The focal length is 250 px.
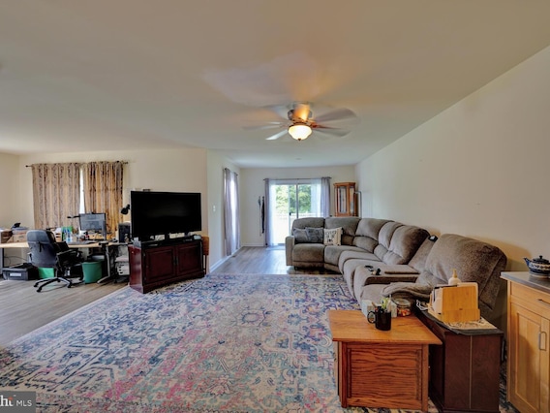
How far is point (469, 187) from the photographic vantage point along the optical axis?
2.53 meters

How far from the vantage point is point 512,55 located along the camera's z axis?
181cm

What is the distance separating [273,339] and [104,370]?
1.42 m

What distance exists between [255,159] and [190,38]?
461 centimetres

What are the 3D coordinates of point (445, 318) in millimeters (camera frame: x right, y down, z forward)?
(1106, 724, 1625)

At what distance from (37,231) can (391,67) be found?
5385 millimetres

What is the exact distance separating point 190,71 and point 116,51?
49 centimetres

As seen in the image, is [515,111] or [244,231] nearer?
[515,111]

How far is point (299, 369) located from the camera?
2.03 m

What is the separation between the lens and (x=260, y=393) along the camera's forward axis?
5.88 feet

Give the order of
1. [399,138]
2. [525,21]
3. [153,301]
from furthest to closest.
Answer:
[399,138], [153,301], [525,21]

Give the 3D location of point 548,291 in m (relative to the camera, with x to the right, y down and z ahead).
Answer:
(1.43, 0.44, 1.31)

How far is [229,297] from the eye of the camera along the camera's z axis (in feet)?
11.9

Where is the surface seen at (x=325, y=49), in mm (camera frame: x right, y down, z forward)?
(351, -1076, 1746)

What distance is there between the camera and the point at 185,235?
4.67 metres

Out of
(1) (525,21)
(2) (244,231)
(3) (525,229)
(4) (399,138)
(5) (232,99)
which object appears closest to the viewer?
(1) (525,21)

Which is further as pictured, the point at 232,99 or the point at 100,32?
the point at 232,99

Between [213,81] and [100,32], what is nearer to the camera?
[100,32]

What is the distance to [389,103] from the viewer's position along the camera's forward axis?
107 inches

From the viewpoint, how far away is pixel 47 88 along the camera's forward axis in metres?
2.34

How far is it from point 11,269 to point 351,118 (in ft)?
20.6

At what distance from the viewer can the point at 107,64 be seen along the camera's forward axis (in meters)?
1.93

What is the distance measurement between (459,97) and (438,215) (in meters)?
1.36
